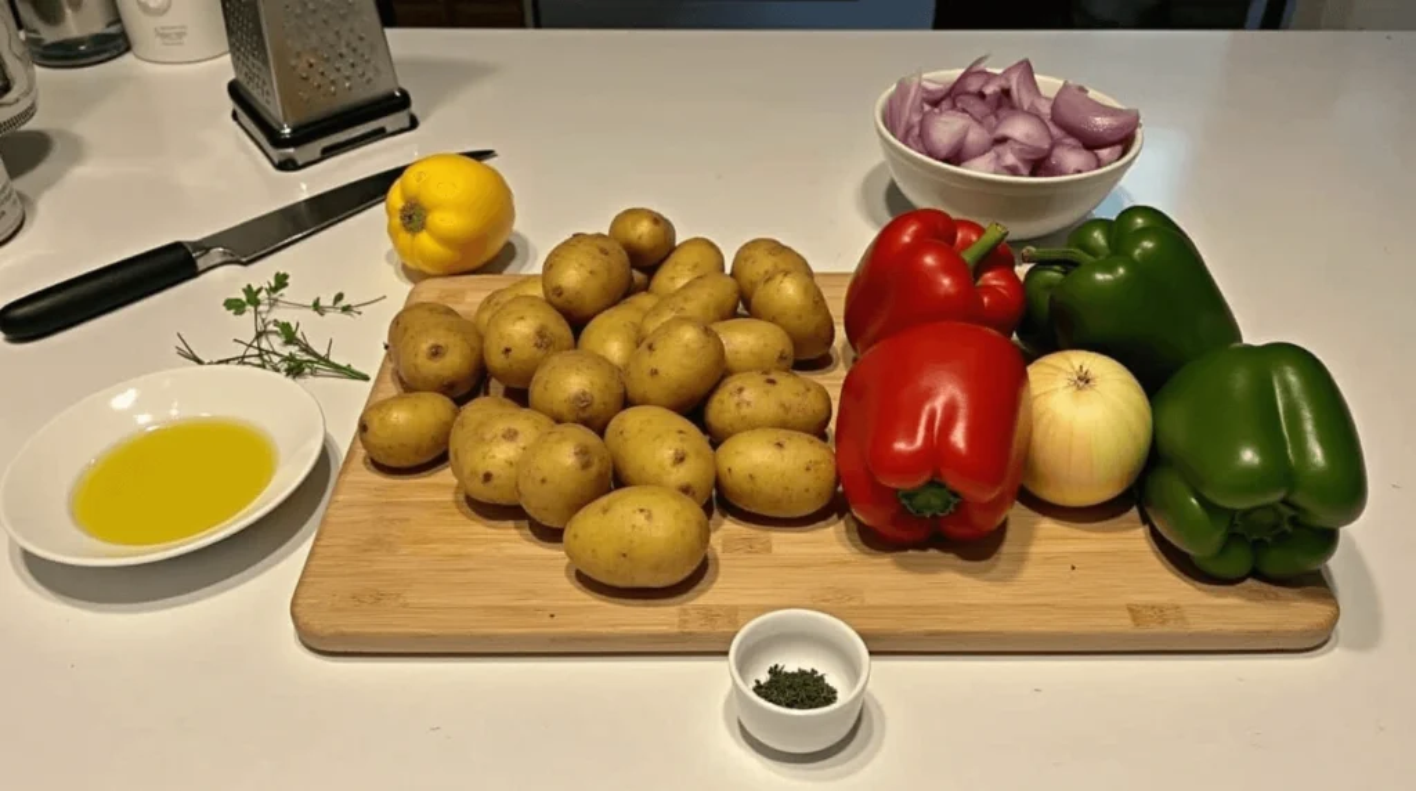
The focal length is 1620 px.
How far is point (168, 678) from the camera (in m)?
0.682
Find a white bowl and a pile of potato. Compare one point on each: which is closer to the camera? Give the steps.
White bowl: at (1000, 191), depth ~ 86.6 cm
Pile of potato: at (622, 396), depth ~ 75.9 cm
Compare the depths: 75.9 < 86.6
Closer to the camera: pile of potato
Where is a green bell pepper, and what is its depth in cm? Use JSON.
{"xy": [1254, 462], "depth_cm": 67.7}
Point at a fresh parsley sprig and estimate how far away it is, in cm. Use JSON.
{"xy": [282, 332], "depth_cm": 85.0}
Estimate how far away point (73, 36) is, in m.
1.152
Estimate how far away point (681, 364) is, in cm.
74.1
